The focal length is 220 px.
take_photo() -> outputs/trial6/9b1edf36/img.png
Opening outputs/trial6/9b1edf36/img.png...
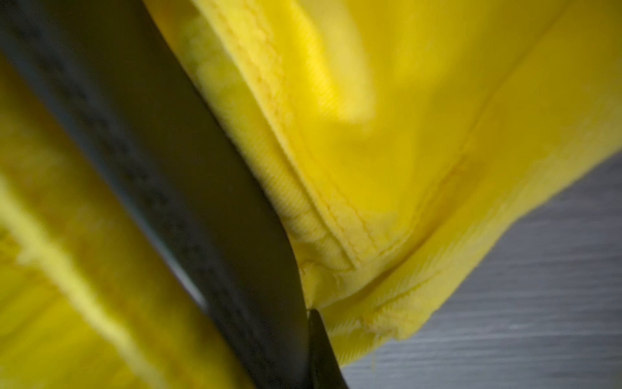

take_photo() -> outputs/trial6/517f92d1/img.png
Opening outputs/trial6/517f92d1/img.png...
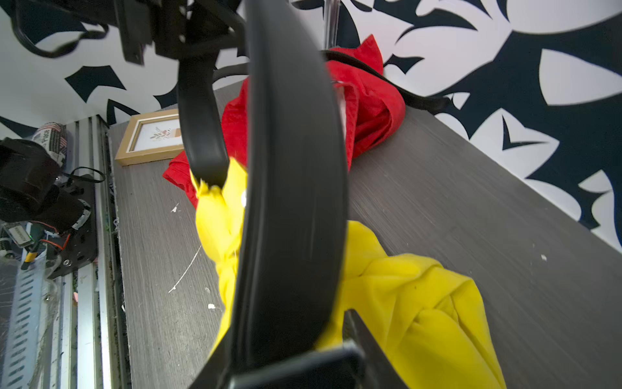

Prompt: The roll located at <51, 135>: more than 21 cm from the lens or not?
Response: yes

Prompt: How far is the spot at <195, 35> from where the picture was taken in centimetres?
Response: 19.7 cm from the camera.

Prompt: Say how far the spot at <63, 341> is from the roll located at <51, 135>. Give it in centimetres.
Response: Somewhere around 41.5 cm.

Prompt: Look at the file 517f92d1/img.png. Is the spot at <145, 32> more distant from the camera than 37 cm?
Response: no

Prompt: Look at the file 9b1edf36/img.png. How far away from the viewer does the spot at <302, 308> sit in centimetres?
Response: Its depth is about 7.0 cm.

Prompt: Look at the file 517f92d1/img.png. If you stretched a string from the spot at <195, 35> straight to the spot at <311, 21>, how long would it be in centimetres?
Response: roughly 63.3 cm

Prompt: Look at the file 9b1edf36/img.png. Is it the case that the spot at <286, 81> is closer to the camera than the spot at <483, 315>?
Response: yes

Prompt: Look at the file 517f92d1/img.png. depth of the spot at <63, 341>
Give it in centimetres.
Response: Depth: 30.7 cm.

